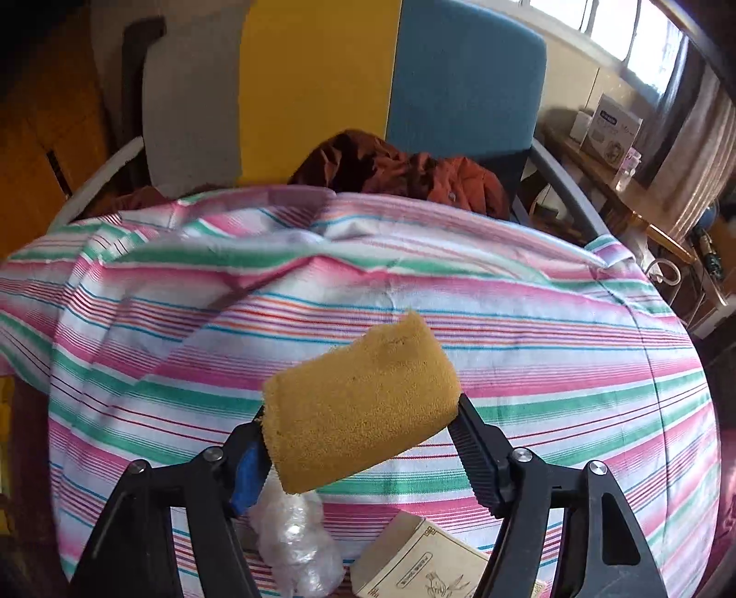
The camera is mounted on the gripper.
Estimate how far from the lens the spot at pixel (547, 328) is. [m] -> 0.223m
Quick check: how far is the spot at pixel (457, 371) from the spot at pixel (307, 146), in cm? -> 64.9cm
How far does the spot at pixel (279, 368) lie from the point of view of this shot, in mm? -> 186mm
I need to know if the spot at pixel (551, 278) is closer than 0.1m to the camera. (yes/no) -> no
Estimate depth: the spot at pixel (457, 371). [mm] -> 197mm
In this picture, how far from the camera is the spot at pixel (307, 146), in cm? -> 59.1cm
